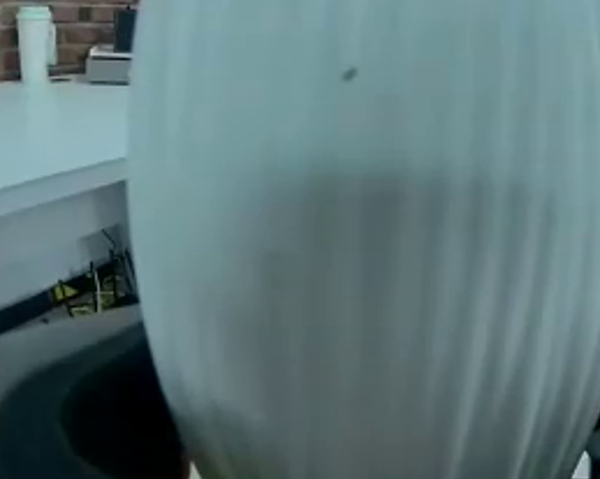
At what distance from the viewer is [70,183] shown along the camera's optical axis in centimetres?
53.9

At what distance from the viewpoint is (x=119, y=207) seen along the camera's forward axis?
113.0cm

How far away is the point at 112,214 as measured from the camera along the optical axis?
3.675 ft

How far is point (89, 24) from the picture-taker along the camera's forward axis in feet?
2.887

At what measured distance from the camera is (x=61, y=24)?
2.691ft

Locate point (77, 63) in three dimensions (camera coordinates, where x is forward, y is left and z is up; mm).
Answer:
(919, 697, 476)

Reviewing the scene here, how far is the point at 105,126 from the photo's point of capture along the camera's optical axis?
0.637 metres

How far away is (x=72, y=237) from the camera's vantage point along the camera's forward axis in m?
1.048

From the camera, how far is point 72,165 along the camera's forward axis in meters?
0.513

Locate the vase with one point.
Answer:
(376, 130)
